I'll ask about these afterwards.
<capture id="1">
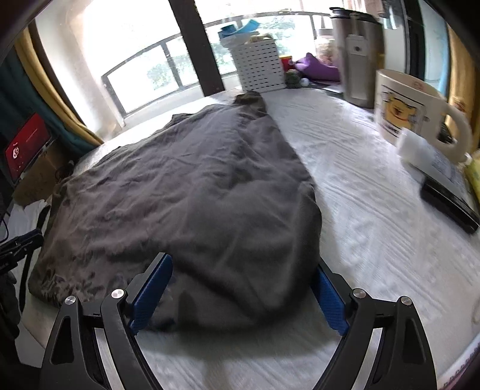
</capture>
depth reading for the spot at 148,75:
1385 millimeters
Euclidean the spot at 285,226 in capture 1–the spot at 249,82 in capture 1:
325 millimeters
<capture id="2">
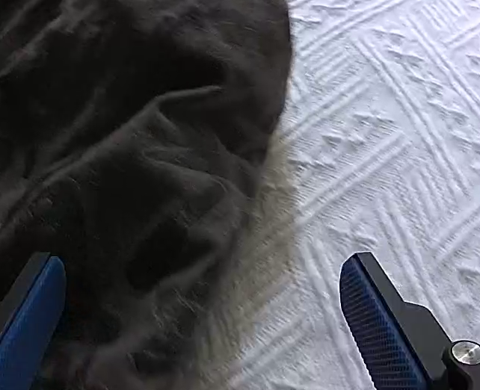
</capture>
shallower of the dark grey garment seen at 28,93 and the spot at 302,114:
The dark grey garment seen at 28,93
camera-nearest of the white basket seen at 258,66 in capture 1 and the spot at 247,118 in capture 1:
The spot at 247,118 in capture 1
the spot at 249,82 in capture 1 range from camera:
314 millimeters
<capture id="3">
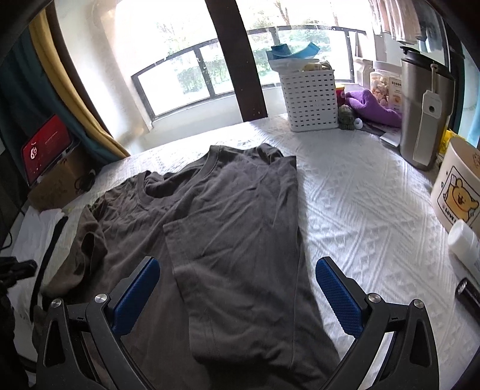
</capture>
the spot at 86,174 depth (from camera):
445 millimeters
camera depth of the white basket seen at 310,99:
258 millimeters
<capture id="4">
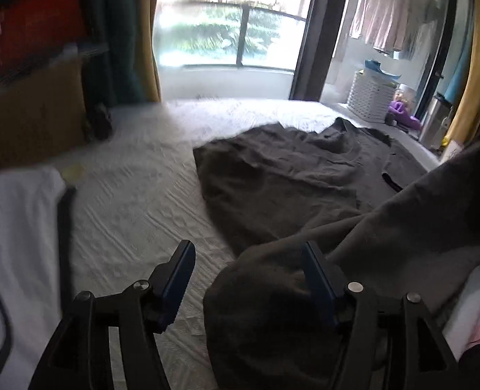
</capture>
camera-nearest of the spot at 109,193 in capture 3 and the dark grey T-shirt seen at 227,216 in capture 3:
The dark grey T-shirt seen at 227,216 in capture 3
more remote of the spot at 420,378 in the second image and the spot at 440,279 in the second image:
The spot at 440,279 in the second image
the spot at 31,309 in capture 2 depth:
93 millimeters
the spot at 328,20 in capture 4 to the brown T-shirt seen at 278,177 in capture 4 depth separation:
134 millimeters
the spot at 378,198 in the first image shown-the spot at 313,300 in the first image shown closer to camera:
The spot at 313,300 in the first image shown
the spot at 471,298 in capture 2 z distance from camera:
141 millimeters
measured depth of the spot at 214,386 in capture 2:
134 millimeters
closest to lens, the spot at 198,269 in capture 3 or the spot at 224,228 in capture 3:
The spot at 198,269 in capture 3
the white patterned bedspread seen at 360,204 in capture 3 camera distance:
172 millimeters
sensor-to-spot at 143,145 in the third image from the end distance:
126 millimeters
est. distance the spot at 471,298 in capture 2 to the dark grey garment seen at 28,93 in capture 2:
165 millimeters
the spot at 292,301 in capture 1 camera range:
97 millimeters
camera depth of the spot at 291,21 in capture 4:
1481 millimeters
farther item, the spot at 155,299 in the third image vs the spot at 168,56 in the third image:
The spot at 168,56 in the third image
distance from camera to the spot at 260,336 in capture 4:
111 millimeters
